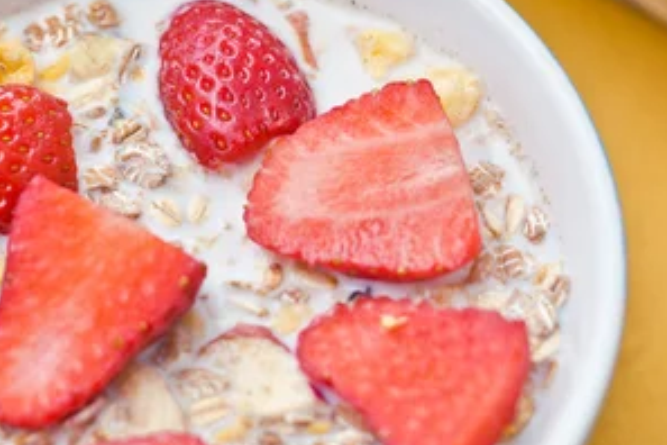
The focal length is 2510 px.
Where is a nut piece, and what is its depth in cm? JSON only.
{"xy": [259, 374], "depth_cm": 40.8}
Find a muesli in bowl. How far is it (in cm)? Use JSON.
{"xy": [189, 302], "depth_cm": 40.7}
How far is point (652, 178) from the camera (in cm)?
49.3
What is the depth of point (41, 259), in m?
0.407
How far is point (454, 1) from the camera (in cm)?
43.4
